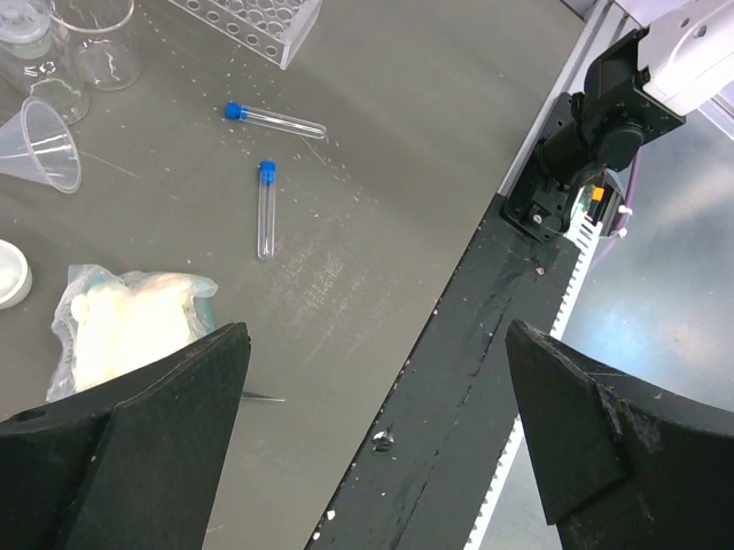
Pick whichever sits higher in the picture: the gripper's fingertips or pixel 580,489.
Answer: The gripper's fingertips.
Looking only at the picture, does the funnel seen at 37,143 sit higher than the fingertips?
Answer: Yes.
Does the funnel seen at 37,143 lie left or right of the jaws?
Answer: Left.
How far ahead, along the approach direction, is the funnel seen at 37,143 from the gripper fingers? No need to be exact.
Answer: 171 millimeters.
